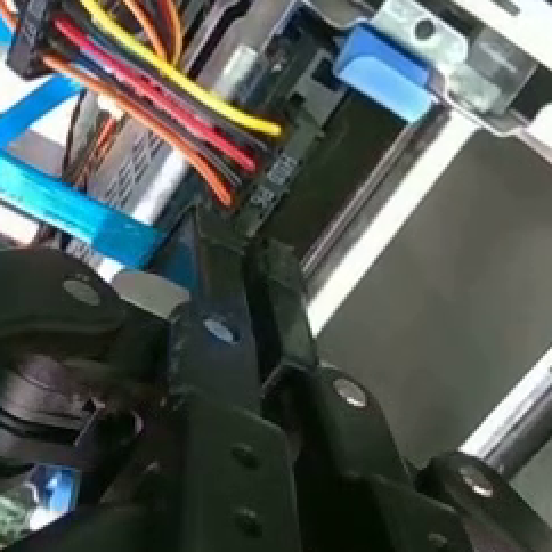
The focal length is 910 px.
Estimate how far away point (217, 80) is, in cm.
16.2
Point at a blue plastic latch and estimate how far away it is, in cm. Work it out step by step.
Location: (377, 67)
Edges: (344, 46), (431, 104)
Span in the image = √((431 - 344)² + (104 - 46)²) = 105 px
Physical span ≈ 1.8 cm
Distance from the camera = focal length × physical span / span in the image = 910 × 1.8 / 105 = 15.6 cm
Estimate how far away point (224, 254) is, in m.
0.146
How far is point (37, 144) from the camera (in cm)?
30.3
